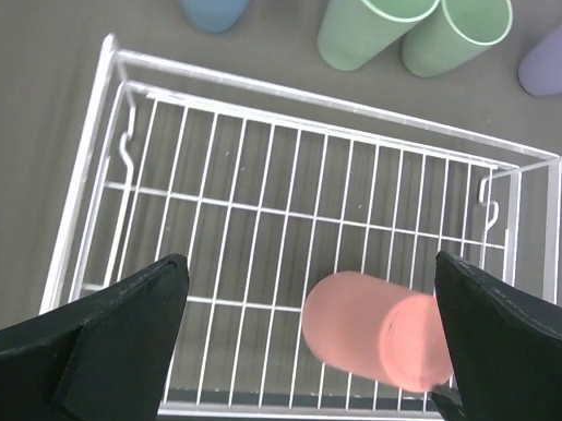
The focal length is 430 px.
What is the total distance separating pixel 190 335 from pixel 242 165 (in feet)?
0.557

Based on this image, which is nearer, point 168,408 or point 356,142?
point 168,408

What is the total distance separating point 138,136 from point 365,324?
0.896 ft

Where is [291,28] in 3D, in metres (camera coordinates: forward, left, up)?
(0.459, -0.012, 0.197)

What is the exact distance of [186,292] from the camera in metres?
0.153

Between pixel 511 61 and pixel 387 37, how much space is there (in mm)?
246

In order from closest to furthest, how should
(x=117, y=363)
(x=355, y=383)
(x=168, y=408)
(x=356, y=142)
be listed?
1. (x=117, y=363)
2. (x=168, y=408)
3. (x=355, y=383)
4. (x=356, y=142)

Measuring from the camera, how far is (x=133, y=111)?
0.413 meters

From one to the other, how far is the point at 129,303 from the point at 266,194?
1.076ft

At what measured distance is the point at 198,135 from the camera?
0.424 m

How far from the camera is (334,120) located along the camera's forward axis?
45.8cm

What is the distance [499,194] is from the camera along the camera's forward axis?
0.492 meters

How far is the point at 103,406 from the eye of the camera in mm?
94

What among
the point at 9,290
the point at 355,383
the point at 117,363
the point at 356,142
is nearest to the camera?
the point at 117,363

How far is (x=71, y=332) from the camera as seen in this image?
3.31 inches

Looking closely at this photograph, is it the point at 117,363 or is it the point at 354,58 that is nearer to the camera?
the point at 117,363

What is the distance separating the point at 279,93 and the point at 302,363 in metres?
0.257

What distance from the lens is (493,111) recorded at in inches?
19.85

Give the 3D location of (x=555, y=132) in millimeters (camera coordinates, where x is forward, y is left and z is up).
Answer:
(522, -353, 100)

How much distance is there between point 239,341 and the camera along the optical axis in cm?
40.7

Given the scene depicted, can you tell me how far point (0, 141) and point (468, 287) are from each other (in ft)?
1.349

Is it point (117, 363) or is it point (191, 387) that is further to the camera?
point (191, 387)

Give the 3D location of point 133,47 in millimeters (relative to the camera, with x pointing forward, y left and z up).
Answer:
(421, 143, 159)
